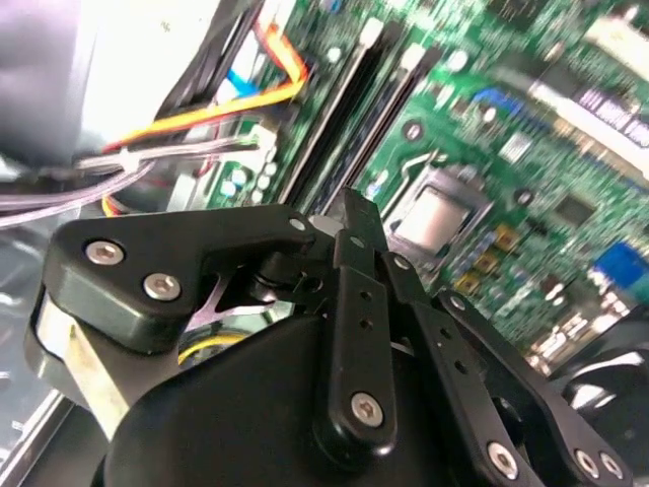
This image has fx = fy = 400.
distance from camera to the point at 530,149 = 0.21 m
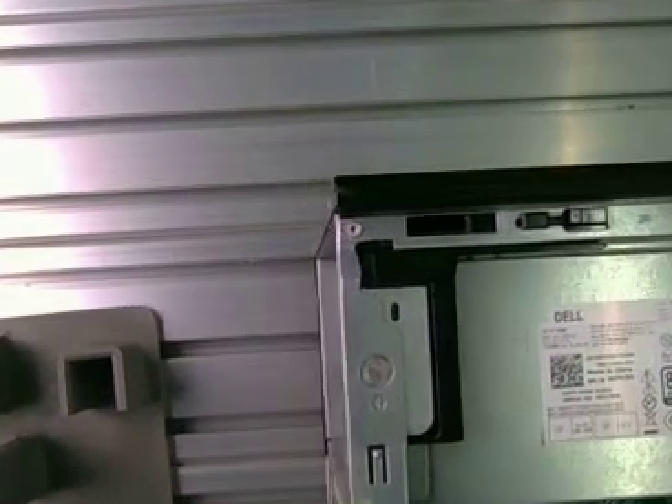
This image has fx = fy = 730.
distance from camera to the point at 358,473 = 0.20 m
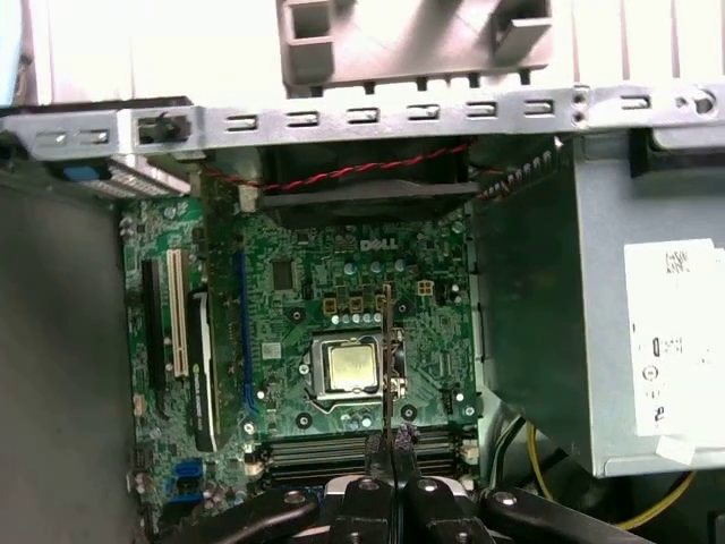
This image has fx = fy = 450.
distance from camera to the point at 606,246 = 0.18 m
